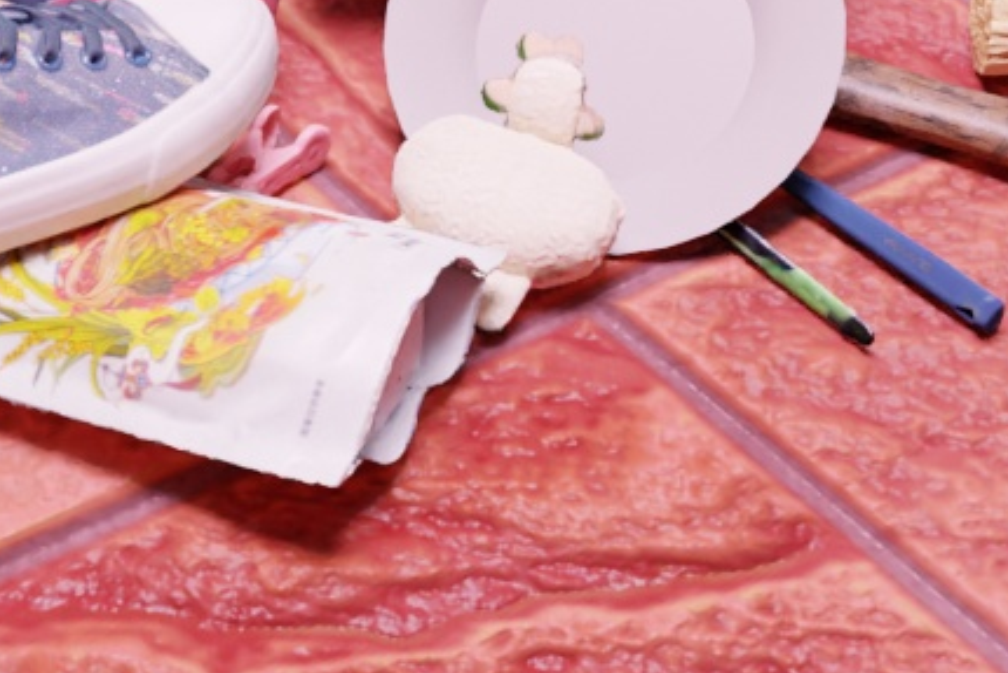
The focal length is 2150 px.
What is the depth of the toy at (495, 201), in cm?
78.2
